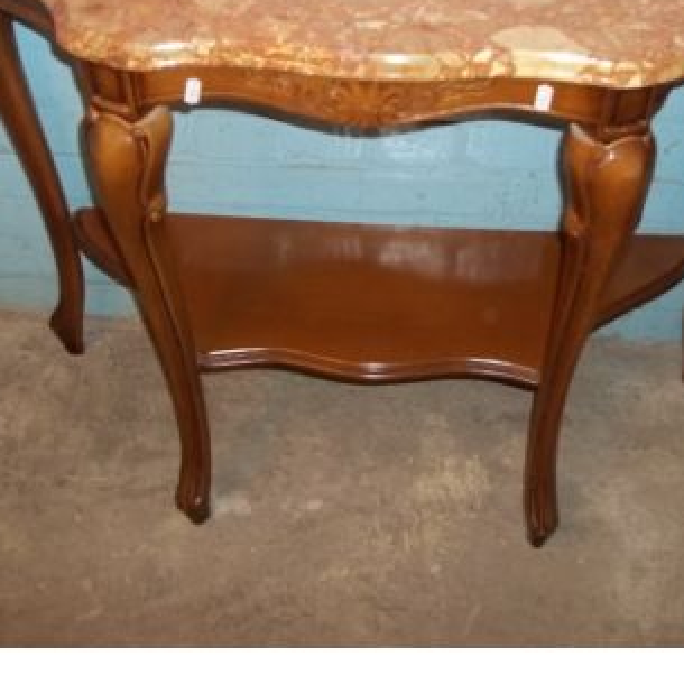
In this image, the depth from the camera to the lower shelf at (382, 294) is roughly 2.15 m.
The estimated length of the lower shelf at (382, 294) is 0.95 m.
